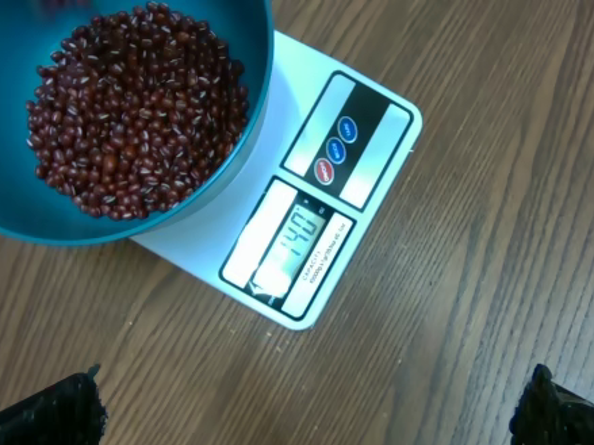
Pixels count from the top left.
A gripper closing on the display at (302, 229) needs an opening of about 1.9 cm.
Physically, the display at (302, 229) is about 5.4 cm in length.
Straight-line distance, the display at (302, 229) to the scale at (265, 242): 2.2 cm.
